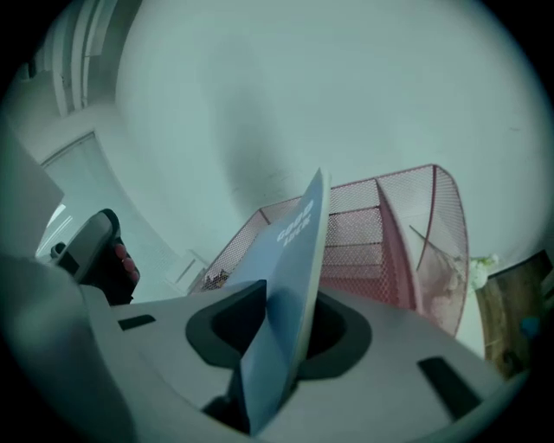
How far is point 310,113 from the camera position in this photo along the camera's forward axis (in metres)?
0.28

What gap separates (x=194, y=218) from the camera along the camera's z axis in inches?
29.85

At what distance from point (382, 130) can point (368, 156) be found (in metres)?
0.08

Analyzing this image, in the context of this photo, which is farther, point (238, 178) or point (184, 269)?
point (184, 269)

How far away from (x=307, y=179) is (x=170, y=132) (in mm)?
675

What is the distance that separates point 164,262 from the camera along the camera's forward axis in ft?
2.94

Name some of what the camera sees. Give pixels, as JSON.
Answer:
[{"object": "pink wire-mesh desk organizer", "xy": [407, 234]}]

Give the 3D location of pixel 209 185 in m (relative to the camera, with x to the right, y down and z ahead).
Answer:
(-0.318, -0.155, 0.565)

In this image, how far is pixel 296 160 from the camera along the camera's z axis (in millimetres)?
378

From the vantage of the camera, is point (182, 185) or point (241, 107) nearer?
point (241, 107)

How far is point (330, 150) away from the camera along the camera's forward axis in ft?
1.07

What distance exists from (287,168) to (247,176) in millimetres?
167

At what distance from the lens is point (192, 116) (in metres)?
0.38

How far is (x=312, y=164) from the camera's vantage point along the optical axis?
37.0 centimetres

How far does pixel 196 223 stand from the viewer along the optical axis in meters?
0.79

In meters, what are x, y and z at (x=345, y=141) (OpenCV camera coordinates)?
(0.183, -0.207, 0.296)

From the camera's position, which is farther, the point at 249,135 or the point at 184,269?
the point at 184,269

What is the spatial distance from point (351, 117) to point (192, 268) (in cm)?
120.7
